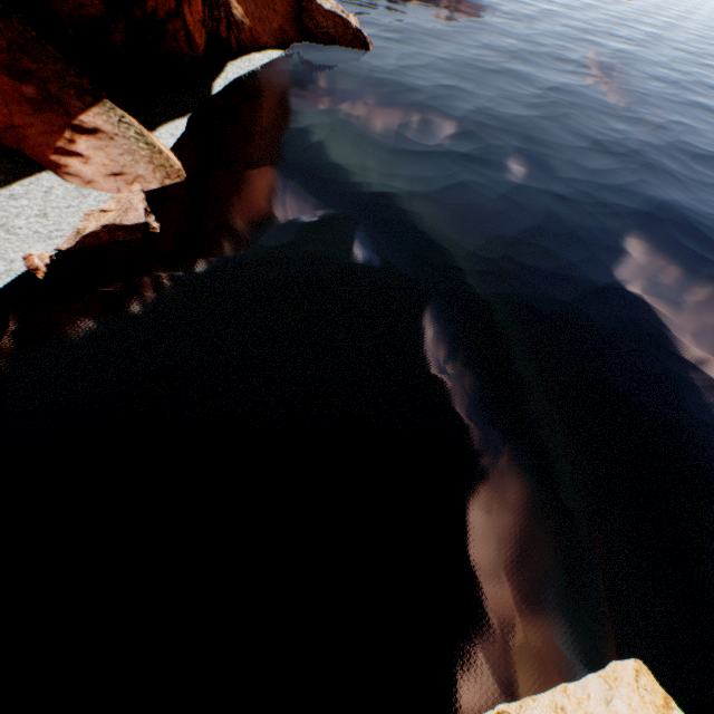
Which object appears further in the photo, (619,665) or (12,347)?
(12,347)

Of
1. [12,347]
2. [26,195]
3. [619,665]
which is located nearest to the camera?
[619,665]

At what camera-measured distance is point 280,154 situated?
49.9 ft

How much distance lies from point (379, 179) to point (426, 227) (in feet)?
11.6

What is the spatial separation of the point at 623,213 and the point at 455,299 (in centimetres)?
1244

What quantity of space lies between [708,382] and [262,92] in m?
23.1

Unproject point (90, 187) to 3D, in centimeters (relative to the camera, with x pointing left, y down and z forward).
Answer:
(849, -539, 1139)

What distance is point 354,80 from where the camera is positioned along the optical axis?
2217cm

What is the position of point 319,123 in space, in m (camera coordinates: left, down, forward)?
(1.85, -11.57, 17.67)

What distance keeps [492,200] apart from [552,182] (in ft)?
15.8

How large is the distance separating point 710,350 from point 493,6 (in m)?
61.7

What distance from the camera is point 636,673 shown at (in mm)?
6215

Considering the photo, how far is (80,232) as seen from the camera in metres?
10.1

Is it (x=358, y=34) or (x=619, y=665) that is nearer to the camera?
(x=619, y=665)

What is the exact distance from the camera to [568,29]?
4834 centimetres

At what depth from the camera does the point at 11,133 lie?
10781mm

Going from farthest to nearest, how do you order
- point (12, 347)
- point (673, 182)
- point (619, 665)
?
1. point (673, 182)
2. point (12, 347)
3. point (619, 665)

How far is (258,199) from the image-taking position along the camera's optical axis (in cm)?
1301

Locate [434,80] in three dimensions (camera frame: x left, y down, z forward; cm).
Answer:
(-539, -1920, 2483)

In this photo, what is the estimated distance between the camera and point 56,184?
1088 cm

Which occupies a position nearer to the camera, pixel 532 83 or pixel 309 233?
pixel 309 233

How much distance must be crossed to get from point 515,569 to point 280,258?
10.1m

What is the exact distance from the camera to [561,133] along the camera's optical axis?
74.8ft
